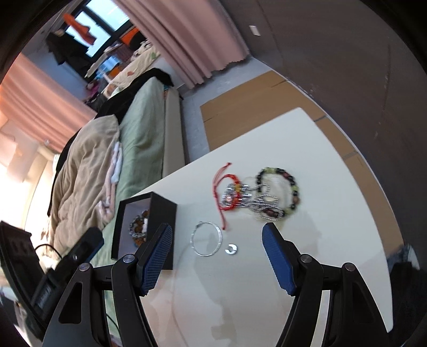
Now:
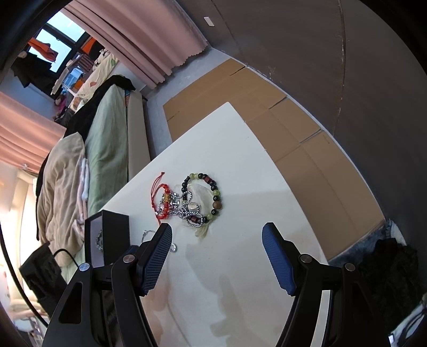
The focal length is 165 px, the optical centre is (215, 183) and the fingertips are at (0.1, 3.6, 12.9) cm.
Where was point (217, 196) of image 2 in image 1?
[296, 191]
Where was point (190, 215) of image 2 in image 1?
[267, 207]
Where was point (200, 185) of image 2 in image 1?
[277, 179]
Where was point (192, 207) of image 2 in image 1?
[269, 199]
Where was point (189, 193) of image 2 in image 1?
[266, 185]
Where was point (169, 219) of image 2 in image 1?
[235, 211]
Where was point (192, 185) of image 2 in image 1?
[268, 178]
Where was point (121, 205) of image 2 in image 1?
[166, 192]
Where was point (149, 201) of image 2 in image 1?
[210, 190]
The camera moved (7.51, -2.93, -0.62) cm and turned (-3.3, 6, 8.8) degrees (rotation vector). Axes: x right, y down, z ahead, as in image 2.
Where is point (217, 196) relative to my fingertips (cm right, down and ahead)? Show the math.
In image 1: (296, 191)
Lens distortion: too large to triangulate
Depth ≈ 19.5 cm
Right of the camera = (x - centre x) · depth / focal length = (217 - 215) · 19.5 / 165 = 0.2 cm
Down from the camera = (y - centre y) · depth / focal length = (196 - 183) · 19.5 / 165 = 1.5 cm
From the fingertips = (right, down, depth) - fingertips = (0.2, 1.5, 19.5) - (0.1, 3.6, 12.9) = (0.1, -2.1, 6.6) cm
Between the fingers? no
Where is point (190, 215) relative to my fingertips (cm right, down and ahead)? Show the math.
In image 1: (267, 207)
Lens distortion: small
Corrected for the turn = (267, 207) rotated by (3.3, -6, -8.8) degrees = (251, 190)
Shift in x = 251 - 190 = 61 px
Pixels from centre = 251 - 215 = 36 px
Depth = (focal length · move right - pixels from centre · move ahead) / shift = (165 · 7.51 - 36 · (-0.62)) / 61 = (1239.15 - (-22.32)) / 61 = 1261.47 / 61 = 20.7 cm
Right of the camera = (x - centre x) · depth / focal length = (190 - 215) · 20.7 / 165 = -3.1 cm
Down from the camera = (y - centre y) · depth / focal length = (215 - 183) · 20.7 / 165 = 4.0 cm
From the fingertips = (right, down, depth) - fingertips = (-3.1, 4.0, 20.7) - (0.1, 3.6, 12.9) = (-3.2, 0.4, 7.8) cm
Between the fingers? no
